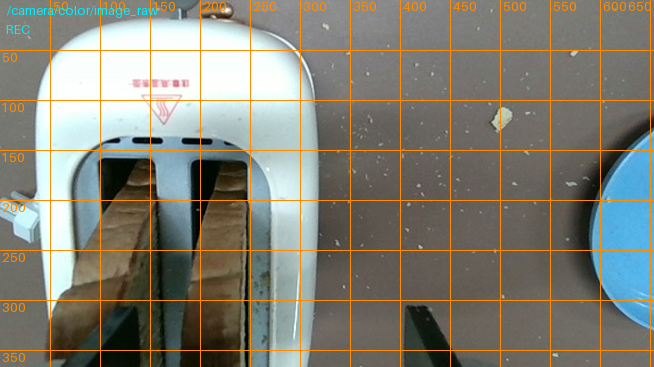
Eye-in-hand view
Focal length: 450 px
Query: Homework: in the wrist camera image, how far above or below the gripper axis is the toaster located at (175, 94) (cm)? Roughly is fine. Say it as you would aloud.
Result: Up by eight centimetres
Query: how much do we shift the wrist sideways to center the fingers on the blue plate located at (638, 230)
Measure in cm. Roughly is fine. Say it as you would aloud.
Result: Right by twenty-nine centimetres
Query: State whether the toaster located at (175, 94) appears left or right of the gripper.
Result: Left
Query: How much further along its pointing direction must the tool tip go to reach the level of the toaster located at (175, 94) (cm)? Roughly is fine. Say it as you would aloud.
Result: Three centimetres
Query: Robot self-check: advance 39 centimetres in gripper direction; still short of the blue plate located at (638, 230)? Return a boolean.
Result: False
